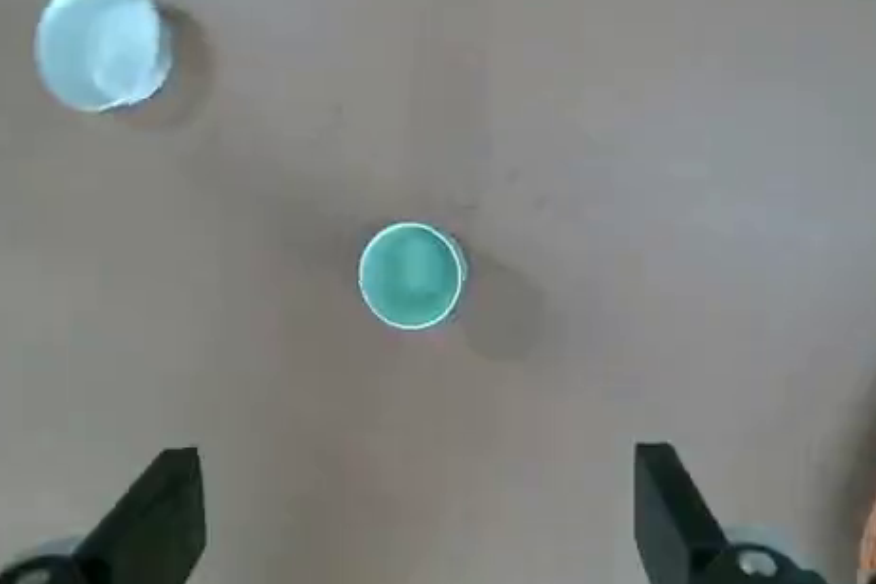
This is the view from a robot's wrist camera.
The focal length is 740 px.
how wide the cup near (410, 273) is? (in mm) 83 millimetres.
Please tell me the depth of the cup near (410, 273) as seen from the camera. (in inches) 23.6 inches.
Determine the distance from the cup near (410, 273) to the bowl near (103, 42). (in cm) 35.9 centimetres.
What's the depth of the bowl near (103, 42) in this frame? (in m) 0.669 metres.
